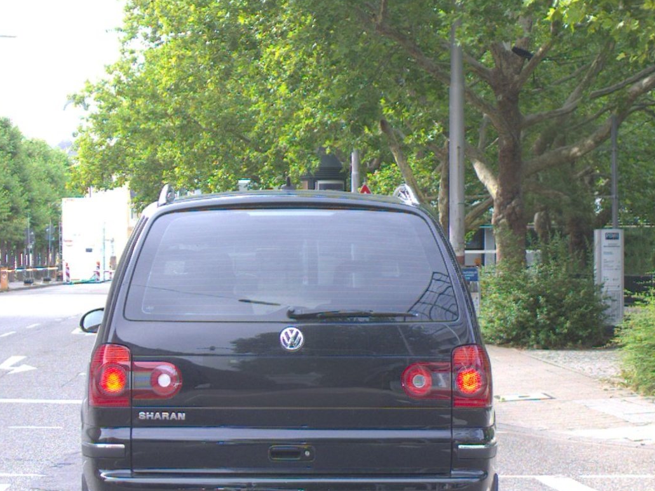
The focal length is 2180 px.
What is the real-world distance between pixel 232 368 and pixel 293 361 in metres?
0.24

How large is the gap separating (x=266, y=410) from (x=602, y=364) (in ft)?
73.9

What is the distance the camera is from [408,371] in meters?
8.35

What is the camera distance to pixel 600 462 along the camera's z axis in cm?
1694

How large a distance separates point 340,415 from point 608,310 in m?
28.6

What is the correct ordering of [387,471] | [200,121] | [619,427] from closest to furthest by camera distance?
[387,471] → [619,427] → [200,121]

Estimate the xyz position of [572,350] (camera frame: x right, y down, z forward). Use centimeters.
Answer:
(383, 165, 3435)

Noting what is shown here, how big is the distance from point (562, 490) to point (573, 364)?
16.4m

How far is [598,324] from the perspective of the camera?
119 feet

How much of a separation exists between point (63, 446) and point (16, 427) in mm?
2267

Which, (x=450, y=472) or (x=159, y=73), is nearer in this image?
(x=450, y=472)

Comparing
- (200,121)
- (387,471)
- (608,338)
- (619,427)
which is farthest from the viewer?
(200,121)

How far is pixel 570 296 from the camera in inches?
1428

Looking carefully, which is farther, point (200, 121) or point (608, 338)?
point (200, 121)

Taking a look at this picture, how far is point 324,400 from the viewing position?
8397 millimetres

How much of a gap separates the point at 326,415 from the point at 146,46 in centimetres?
6792

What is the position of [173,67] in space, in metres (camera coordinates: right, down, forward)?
(-5.35, -6.11, 75.18)

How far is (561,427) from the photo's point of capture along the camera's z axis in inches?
815

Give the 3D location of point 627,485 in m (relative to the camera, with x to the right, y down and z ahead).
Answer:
(2.04, 1.62, 14.88)

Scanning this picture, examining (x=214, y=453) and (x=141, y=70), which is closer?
(x=214, y=453)

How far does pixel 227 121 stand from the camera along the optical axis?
70675 mm

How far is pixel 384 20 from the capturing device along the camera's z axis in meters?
44.5

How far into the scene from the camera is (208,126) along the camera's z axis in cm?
7406
